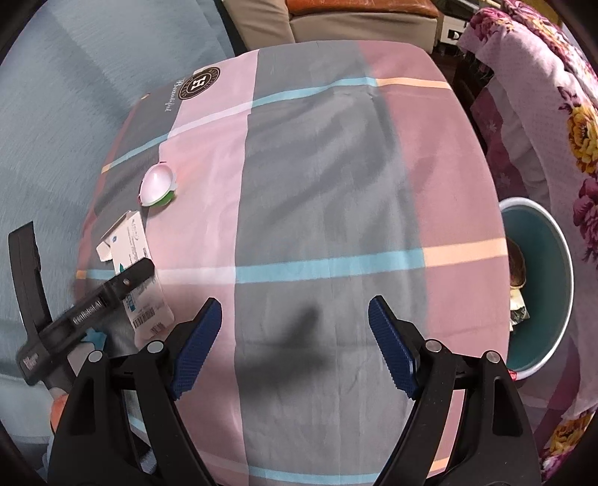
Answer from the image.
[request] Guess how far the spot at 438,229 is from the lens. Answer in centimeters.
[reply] ~16.2 centimeters.
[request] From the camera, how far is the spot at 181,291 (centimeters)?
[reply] ~20.2 centimeters.
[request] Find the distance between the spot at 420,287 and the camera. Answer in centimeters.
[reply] ~15.6 centimeters.
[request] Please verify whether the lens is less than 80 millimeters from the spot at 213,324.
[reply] No.
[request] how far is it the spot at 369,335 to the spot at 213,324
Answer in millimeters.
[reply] ~113 millimeters.
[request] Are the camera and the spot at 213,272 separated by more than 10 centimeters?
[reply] Yes.
